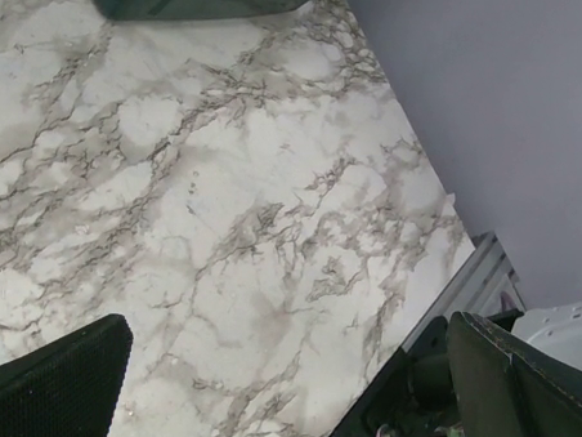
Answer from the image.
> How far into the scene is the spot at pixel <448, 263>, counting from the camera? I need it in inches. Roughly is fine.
29
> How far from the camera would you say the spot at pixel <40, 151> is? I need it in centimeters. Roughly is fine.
42
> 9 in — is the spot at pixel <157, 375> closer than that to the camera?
No.
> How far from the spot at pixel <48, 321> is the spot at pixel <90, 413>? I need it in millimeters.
296
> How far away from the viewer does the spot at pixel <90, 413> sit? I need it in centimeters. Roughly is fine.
12
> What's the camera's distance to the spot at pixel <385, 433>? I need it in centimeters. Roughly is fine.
56
